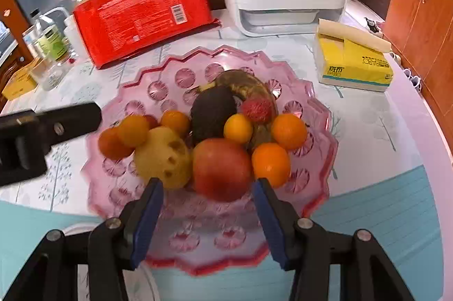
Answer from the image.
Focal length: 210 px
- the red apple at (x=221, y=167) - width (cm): 5.8
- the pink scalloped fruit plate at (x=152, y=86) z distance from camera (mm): 290
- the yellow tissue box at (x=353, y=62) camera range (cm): 25.8
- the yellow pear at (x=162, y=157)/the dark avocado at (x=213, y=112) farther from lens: dark avocado
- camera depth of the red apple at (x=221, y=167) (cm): 19.0
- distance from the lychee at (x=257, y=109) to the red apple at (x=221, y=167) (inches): 2.8
